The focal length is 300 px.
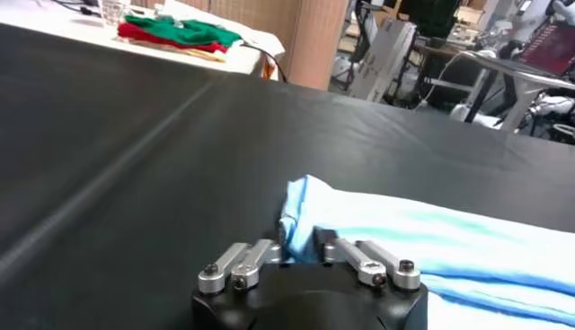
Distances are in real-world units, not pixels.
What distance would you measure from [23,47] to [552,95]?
2.446m

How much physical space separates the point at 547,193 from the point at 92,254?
50.5 cm

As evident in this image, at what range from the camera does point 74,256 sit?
191 millimetres

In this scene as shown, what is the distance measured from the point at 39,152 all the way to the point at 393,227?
0.329m

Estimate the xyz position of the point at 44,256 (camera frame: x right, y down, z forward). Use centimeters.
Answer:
(-15.6, 5.8, 18.7)

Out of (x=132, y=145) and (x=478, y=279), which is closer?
(x=478, y=279)

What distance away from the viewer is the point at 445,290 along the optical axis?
22.9cm

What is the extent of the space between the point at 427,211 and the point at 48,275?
293 mm

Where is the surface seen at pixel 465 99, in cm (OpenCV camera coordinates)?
(215.3, -80.2, 354.5)

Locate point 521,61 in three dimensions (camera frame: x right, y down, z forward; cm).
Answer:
(132.0, -59.2, 165.0)

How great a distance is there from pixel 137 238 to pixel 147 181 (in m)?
0.069

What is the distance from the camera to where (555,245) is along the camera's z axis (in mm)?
247

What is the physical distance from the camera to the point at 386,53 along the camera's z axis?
236.5cm

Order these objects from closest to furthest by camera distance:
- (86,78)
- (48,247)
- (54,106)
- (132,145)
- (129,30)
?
1. (48,247)
2. (132,145)
3. (54,106)
4. (86,78)
5. (129,30)

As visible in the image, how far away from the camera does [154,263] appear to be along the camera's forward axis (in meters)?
0.198

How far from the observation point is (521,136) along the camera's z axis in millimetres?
554

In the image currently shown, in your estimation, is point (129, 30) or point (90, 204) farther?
point (129, 30)

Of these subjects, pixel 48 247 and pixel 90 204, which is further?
pixel 90 204

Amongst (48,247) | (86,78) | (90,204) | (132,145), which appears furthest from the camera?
(86,78)

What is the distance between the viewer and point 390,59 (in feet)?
7.468

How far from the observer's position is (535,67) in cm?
155.3

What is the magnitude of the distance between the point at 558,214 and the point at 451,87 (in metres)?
3.693

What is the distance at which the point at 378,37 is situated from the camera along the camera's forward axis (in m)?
2.665
